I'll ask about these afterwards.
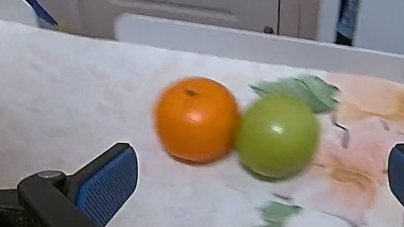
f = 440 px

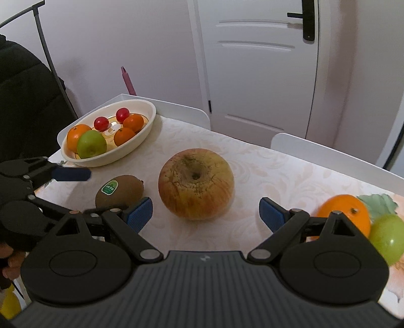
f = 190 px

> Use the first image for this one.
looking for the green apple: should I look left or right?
right
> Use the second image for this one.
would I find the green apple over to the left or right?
left
